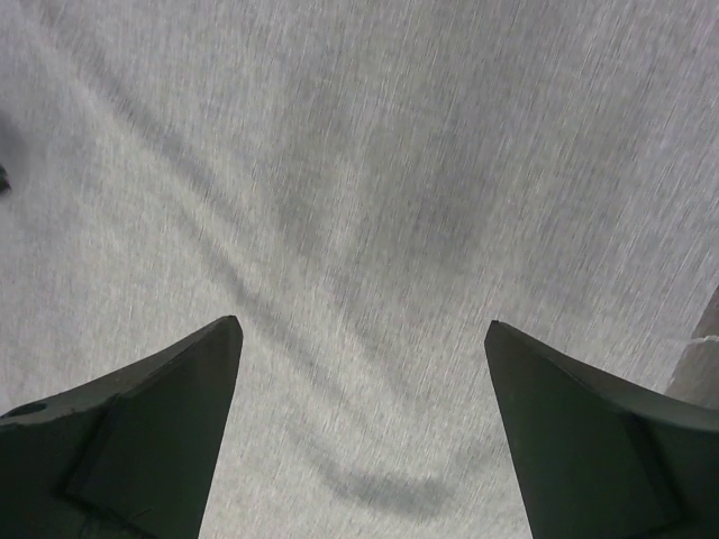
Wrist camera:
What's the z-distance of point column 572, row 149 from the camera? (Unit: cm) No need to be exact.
17
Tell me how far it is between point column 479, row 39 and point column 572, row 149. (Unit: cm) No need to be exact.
6
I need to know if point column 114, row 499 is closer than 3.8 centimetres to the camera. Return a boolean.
false
